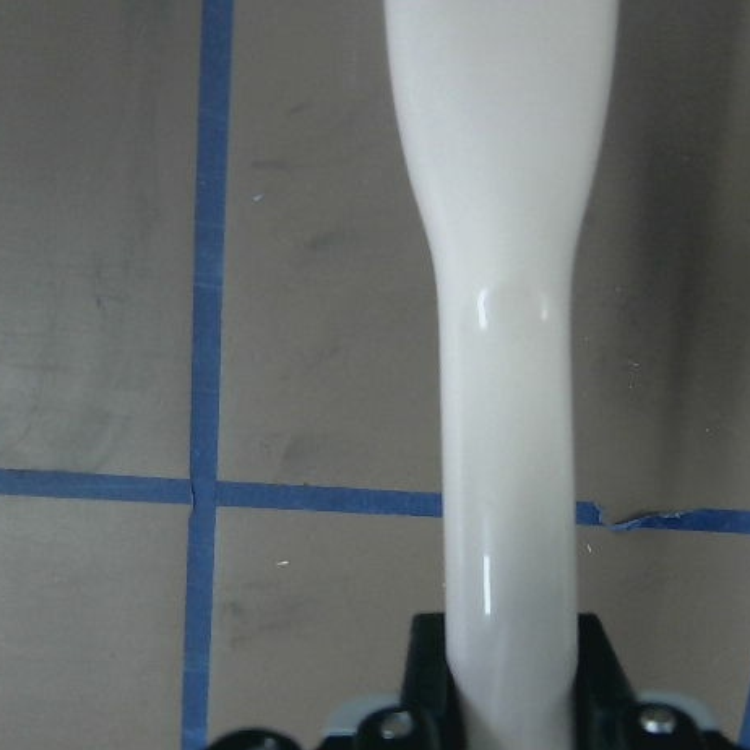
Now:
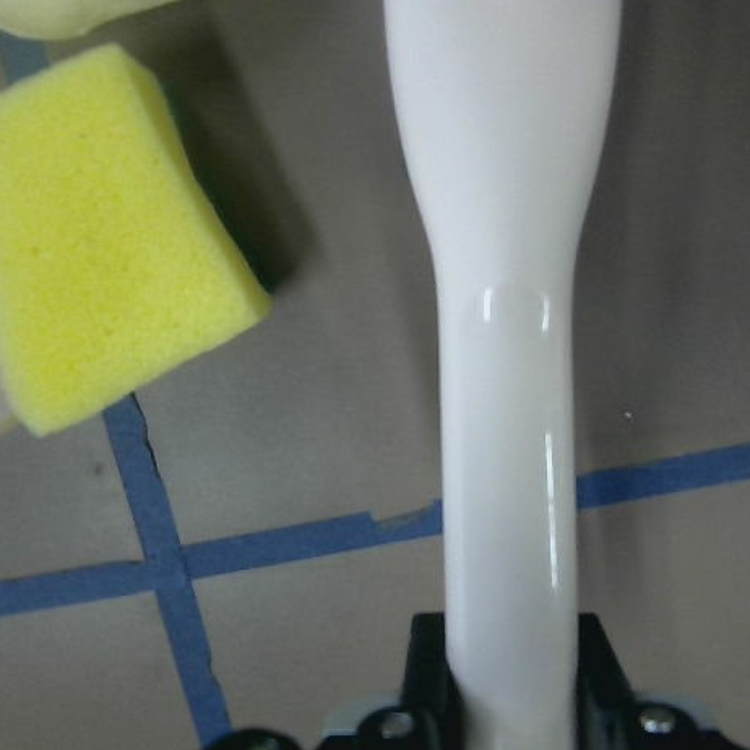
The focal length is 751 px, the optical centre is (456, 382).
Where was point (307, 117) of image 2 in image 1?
out of view
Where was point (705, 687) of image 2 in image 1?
out of view
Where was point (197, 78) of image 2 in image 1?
out of view
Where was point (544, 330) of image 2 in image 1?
moved
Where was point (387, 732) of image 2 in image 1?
on the gripper
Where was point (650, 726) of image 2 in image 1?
on the gripper
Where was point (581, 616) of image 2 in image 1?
on the gripper
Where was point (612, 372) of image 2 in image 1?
out of view
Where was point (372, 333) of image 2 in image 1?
out of view
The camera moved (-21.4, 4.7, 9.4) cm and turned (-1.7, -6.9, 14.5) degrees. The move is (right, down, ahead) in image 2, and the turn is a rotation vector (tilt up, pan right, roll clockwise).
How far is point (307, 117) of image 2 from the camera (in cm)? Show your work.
In image 1: out of view, so can't triangulate
Depth ~ 17.0 cm
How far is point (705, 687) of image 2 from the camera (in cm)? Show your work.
In image 1: out of view, so can't triangulate
Depth ~ 21.2 cm
